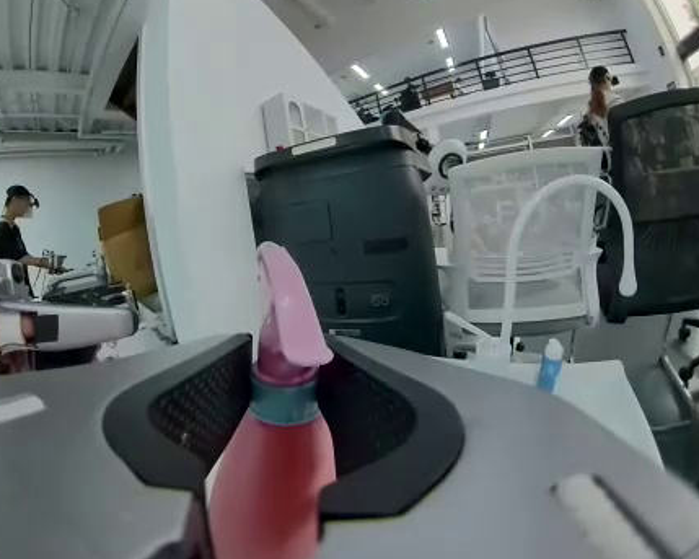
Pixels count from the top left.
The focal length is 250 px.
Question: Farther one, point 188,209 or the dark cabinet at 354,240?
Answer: The dark cabinet at 354,240

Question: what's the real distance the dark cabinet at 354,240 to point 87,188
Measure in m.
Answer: 4.101 meters

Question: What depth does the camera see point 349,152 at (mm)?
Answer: 624 millimeters

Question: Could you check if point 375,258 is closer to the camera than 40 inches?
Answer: Yes

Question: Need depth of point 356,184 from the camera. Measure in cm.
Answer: 64.9 centimeters

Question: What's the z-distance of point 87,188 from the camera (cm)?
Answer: 209.2 centimeters

